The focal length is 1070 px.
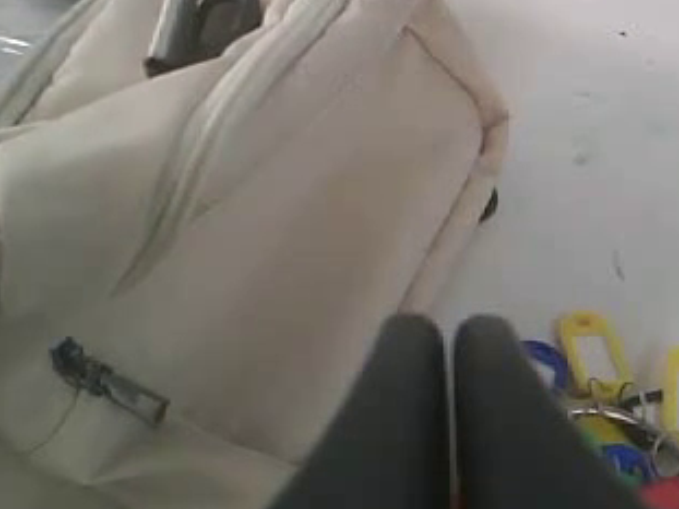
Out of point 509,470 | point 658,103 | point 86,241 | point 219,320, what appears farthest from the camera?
point 658,103

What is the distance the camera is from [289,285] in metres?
0.39

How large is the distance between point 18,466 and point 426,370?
25.9cm

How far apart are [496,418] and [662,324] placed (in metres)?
0.39

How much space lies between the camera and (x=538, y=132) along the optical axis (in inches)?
21.53

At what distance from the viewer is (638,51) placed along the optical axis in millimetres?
602

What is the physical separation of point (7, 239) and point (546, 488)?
0.703 ft

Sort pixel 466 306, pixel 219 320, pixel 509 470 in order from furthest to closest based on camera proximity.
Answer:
pixel 466 306
pixel 219 320
pixel 509 470

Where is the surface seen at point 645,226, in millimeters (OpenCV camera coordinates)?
(145, -13, 504)

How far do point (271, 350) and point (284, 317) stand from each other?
0.043 ft

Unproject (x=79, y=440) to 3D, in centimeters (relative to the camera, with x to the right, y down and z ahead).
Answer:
(-7.3, 5.2, 32.4)

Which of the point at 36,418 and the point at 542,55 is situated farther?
the point at 542,55

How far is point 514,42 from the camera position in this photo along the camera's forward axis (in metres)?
0.60

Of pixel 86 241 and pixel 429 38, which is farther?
pixel 429 38

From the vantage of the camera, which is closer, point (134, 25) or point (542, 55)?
point (134, 25)

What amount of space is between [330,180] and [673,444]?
0.16 meters

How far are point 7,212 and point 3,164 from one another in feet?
0.04

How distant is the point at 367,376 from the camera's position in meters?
0.10

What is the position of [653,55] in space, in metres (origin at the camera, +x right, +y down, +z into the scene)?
(0.181, -0.113, 0.600)

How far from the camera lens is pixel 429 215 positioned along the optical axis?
0.46 m

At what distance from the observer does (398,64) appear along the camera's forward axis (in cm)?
47.9

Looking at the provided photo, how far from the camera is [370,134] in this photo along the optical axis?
447 millimetres

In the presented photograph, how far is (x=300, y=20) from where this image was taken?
305mm
